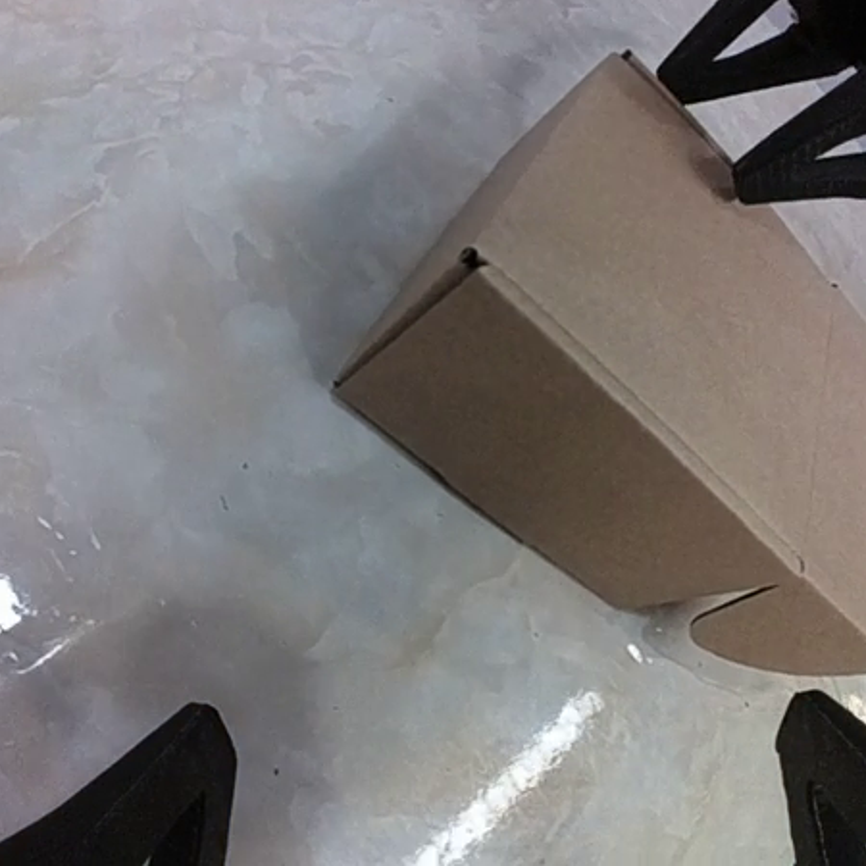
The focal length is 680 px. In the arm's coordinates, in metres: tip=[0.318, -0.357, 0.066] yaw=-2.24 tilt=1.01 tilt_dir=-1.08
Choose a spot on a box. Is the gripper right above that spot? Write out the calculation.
Box: pixel (618, 356)
Spot straight below the gripper: (367, 727)
Offset right in the picture: about 0.023 m
Offset up in the picture: about 0.068 m
Picture right, in the arm's axes = (cos(yaw), sin(yaw)) = (cos(-2.24), sin(-2.24)) = (-0.620, -0.784)
Picture up, in the arm's axes = (-sin(yaw), cos(yaw)) = (0.784, -0.620)
Move = offset right * picture right + offset up * picture up = 0.023 * (-0.620, -0.784) + 0.068 * (0.784, -0.620) = (0.039, -0.060) m
Target = tip + move = (0.318, -0.357) + (0.039, -0.060) = (0.357, -0.417) m
Length of the move = sqrt(0.039^2 + (-0.060)^2) = 0.072 m
Lined up (within 0.02 m)? 0.072 >= 0.02, so no
